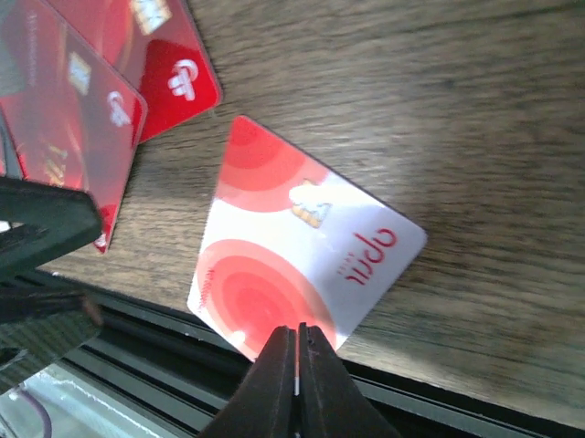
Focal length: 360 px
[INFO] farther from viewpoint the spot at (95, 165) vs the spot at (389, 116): spot at (95, 165)
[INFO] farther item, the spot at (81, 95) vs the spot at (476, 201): spot at (81, 95)
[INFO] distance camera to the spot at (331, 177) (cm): 8.2
